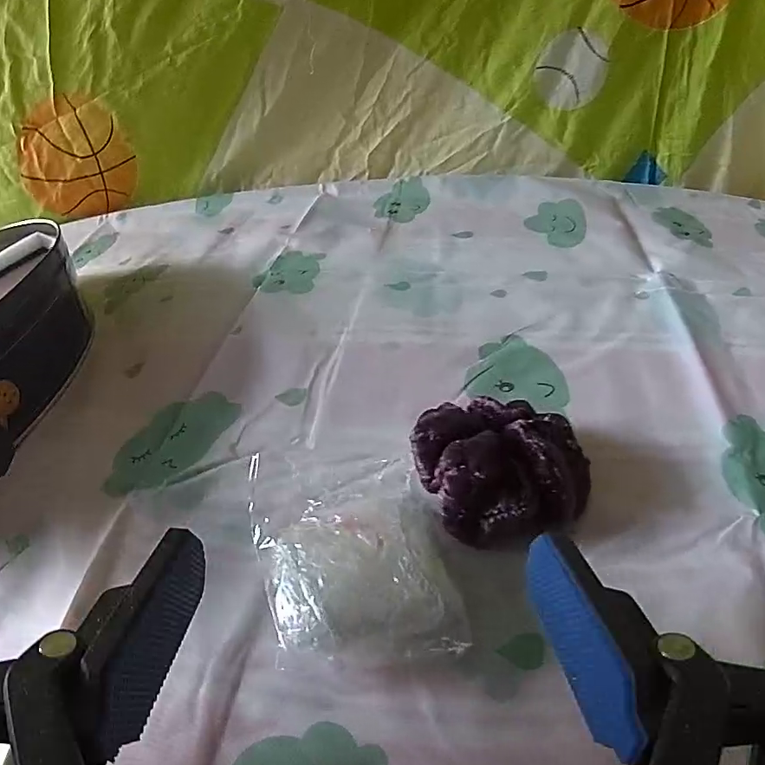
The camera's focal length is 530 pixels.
Q1. Would the dark purple knitted scrunchie be too wide for fingers opened to 3 inches? Return JSON.
A1. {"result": false}

Q2. left or right: which way should the dark purple knitted scrunchie move to be centred horizontally in the shot? Return JSON.
A2. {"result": "left"}

